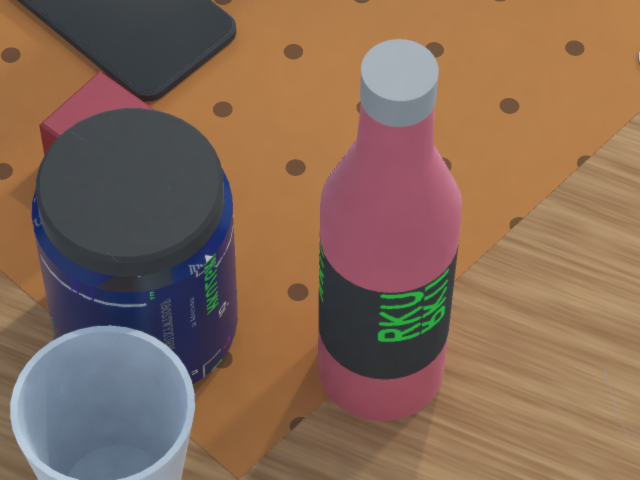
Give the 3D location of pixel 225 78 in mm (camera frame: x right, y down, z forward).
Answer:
(-49, -83, 1133)

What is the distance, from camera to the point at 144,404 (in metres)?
0.984

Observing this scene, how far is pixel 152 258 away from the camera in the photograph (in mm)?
933

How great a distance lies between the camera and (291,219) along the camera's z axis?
1086 mm

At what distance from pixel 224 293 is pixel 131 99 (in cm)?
13.1

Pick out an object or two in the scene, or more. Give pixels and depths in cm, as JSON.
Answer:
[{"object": "bottle", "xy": [388, 245], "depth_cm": 90.3}]

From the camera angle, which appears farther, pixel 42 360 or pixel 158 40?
pixel 158 40

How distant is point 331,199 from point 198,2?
0.881ft

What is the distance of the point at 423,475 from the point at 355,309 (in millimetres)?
106

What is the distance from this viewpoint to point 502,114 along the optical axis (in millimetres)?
1122

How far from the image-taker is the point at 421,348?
0.977m

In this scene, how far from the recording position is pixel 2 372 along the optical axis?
3.406ft

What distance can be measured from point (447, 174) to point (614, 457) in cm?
18.7

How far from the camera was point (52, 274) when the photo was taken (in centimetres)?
96.4

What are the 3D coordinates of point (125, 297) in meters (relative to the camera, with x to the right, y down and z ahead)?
(-0.084, 0.025, 0.949)

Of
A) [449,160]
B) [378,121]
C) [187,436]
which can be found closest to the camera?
[378,121]

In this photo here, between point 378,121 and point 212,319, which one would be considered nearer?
point 378,121

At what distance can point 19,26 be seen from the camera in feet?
3.774
